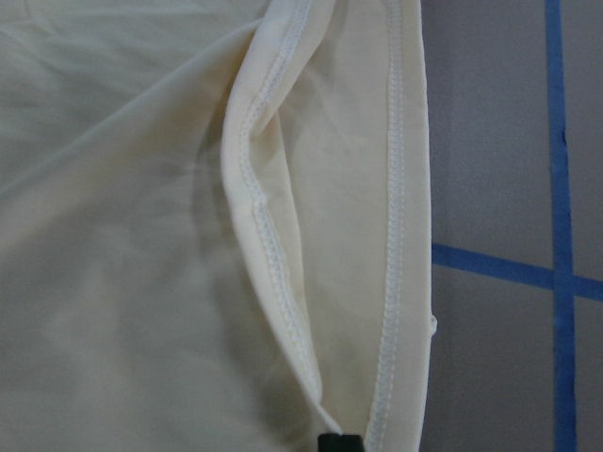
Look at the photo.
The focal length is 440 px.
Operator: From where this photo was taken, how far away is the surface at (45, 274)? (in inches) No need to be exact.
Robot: It's roughly 7 in from the lens.
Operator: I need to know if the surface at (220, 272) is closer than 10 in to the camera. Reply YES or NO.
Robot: YES
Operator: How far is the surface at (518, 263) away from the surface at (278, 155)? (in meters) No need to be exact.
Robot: About 0.12 m apart.
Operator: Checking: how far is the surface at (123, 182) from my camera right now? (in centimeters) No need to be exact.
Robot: The depth is 20 cm.
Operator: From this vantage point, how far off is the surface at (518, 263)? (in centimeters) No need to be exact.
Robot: Close to 20 cm.
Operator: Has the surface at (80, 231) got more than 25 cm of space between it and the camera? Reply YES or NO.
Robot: NO
